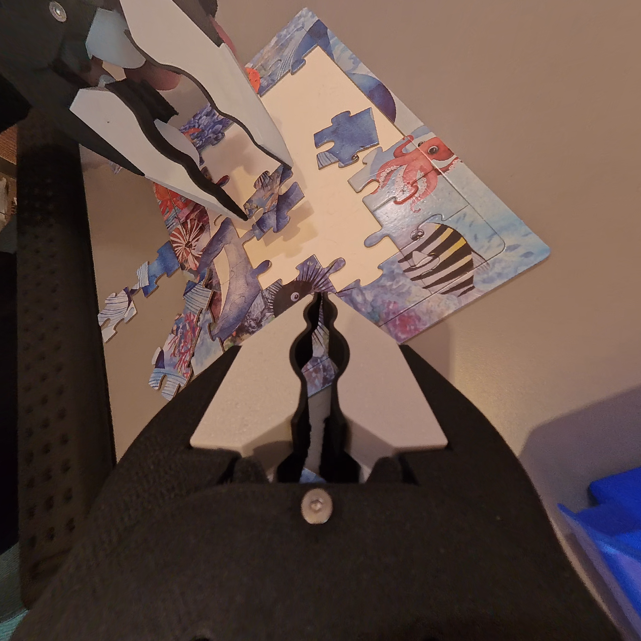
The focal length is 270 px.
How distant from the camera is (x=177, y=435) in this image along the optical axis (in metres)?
0.065

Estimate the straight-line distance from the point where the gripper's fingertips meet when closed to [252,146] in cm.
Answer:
17.3

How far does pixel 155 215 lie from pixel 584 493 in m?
0.366

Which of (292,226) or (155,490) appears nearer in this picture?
(155,490)

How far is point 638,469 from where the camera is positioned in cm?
11.1

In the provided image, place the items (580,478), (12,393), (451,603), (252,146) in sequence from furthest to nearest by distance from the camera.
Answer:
(12,393), (252,146), (580,478), (451,603)

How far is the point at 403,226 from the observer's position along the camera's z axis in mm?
172

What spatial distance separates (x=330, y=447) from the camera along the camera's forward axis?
0.163 m

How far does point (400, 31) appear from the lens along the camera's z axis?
0.202 metres

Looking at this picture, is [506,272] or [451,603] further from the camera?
[506,272]

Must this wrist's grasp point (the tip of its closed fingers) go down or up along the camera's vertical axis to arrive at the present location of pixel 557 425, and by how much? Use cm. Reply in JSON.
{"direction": "down", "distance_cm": 6.4}

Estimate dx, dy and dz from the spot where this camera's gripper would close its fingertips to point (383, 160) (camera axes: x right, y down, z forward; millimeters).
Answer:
(43, -96, 34)

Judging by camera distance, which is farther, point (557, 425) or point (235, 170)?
point (235, 170)

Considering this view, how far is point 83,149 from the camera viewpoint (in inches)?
13.67

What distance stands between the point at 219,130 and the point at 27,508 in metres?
0.369

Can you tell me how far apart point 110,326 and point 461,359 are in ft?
0.990

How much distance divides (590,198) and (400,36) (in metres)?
0.181

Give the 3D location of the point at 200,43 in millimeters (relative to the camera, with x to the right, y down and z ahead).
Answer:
(-58, -133, 129)

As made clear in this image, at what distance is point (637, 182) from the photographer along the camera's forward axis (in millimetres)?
133

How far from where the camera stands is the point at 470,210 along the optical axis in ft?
0.523

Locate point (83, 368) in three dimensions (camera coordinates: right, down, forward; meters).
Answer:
(-0.212, 0.043, 0.241)

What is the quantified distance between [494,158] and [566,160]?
34 mm

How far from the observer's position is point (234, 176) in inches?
9.33

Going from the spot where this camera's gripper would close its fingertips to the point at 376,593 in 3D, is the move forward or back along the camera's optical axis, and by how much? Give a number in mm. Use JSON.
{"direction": "back", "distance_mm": 113}

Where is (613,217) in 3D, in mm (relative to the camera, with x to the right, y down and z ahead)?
(146, -51, 134)

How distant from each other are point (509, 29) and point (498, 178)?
0.346 feet

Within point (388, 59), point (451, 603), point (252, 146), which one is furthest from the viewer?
point (252, 146)
